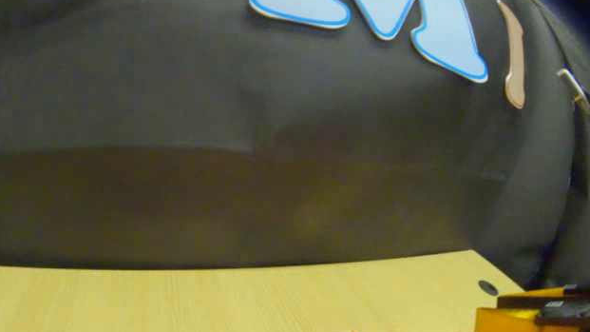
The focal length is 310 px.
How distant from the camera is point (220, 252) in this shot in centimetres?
36.8

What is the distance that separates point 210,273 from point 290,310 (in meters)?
0.119

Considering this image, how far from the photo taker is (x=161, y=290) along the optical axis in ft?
0.986

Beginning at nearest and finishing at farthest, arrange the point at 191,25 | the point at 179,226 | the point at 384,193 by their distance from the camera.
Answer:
the point at 191,25 < the point at 179,226 < the point at 384,193

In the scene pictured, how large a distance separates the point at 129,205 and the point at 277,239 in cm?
20.0

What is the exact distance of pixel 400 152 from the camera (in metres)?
0.435

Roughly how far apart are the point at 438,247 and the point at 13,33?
791mm

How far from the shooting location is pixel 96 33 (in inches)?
10.10

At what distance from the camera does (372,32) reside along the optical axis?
373 mm

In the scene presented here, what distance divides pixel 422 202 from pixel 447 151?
0.357 ft

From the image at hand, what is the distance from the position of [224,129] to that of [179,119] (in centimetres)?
5.2

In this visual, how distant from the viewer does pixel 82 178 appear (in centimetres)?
27.4

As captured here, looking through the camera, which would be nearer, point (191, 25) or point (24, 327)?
point (24, 327)

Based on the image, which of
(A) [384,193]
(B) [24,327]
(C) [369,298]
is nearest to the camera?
(B) [24,327]

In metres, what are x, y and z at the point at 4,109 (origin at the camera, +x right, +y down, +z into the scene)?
(-0.303, -0.098, 0.219)

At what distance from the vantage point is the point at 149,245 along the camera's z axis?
0.327 meters

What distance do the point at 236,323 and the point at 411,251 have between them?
0.380m

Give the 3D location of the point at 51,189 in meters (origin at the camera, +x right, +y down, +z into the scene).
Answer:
(-0.267, 0.017, 0.260)

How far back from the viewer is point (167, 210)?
0.325 m

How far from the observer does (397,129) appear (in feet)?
1.382

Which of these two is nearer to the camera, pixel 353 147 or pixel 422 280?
pixel 353 147

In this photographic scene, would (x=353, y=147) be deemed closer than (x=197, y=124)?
No

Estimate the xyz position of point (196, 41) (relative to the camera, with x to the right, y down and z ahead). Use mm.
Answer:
(-95, -163, 305)
